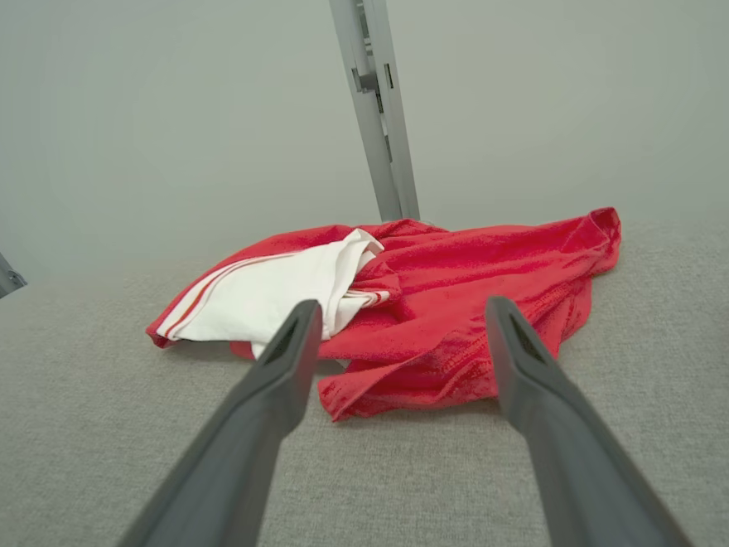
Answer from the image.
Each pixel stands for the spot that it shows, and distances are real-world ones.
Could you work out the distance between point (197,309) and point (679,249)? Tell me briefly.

It comes to 37.5 centimetres.

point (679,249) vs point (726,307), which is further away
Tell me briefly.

Point (679,249), I'd say.

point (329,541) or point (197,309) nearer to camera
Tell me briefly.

Point (329,541) sits closer.

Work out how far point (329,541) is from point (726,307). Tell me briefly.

roughly 27.2 centimetres

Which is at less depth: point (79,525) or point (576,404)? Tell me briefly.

Point (576,404) is closest.

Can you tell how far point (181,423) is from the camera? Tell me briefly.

Its depth is about 26.5 centimetres.

